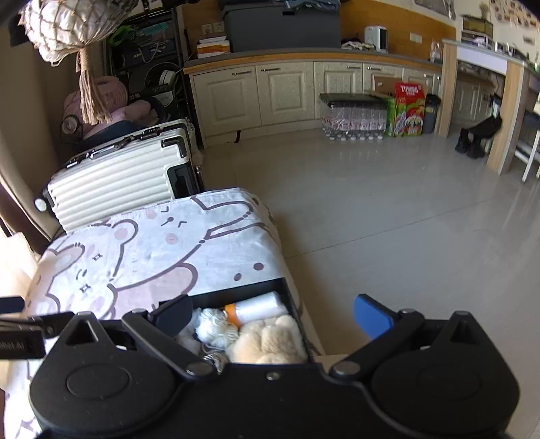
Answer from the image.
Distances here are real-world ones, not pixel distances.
The segment joining the spot at [191, 416] and the spot at [135, 69] has a length of 156.8 cm.
Weighing the spot at [211, 334] against the spot at [135, 69] for camera distance, the nearer is the spot at [211, 334].
The spot at [211, 334] and the spot at [279, 25] sit about 165.6 cm from each other.
The distance separating the spot at [436, 270] and the spot at [248, 318] is roughly 58.8 cm.
The front-to-back separation from the spot at [248, 318] back to the spot at [436, 270] is 28.3 cm.
Looking at the spot at [114, 182] and the spot at [279, 25], the camera sits closer to the spot at [114, 182].
The distance between the lens and the spot at [191, 416] is 4.0 cm.
